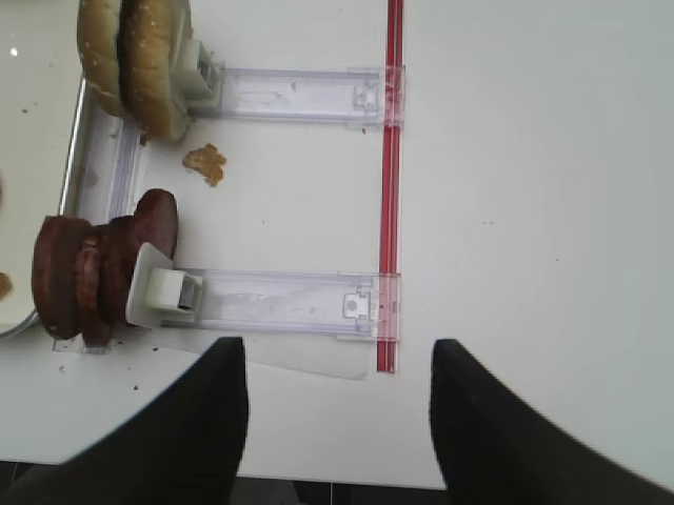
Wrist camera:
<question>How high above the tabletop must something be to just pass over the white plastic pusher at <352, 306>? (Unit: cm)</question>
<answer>5.5</answer>
